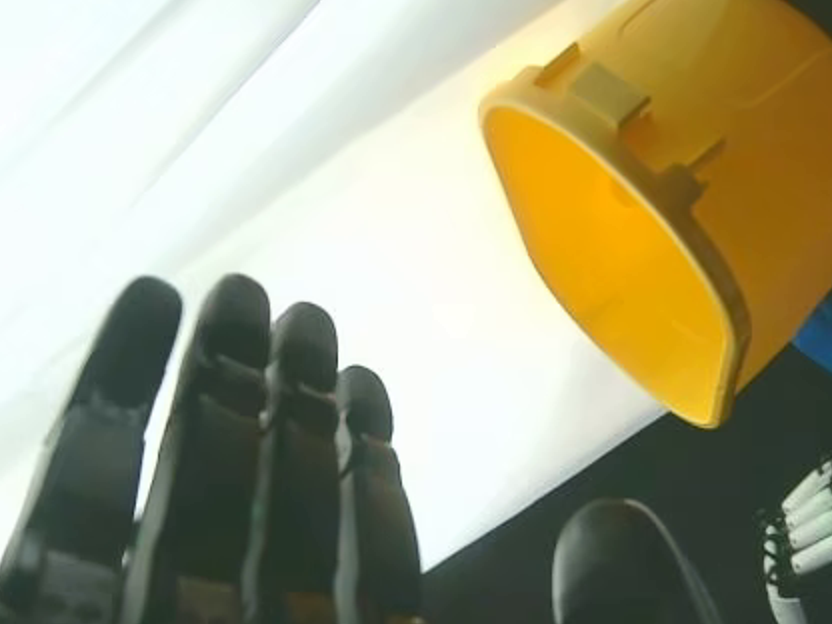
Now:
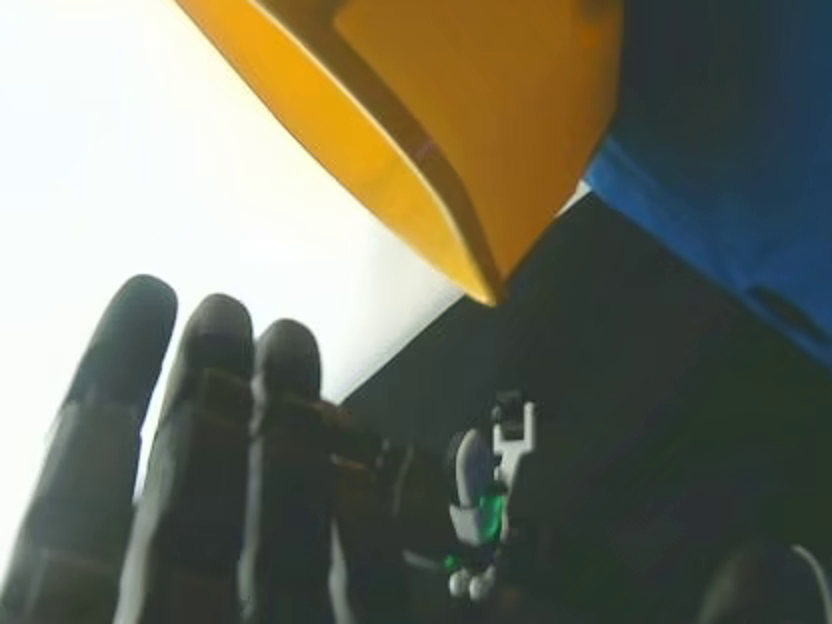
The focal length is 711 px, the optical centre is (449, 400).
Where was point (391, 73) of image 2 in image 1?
[725, 249]
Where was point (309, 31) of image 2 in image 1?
[675, 216]
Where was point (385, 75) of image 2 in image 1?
[721, 251]
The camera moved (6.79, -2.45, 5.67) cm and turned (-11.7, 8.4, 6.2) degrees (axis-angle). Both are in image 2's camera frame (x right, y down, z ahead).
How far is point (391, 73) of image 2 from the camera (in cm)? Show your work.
Match in image 1: (725, 249)
Lens distortion: too large to triangulate
Depth ≈ 18.2 cm
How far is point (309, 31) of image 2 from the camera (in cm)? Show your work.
Match in image 1: (675, 216)
Lens distortion: too large to triangulate
Depth ≈ 17.0 cm
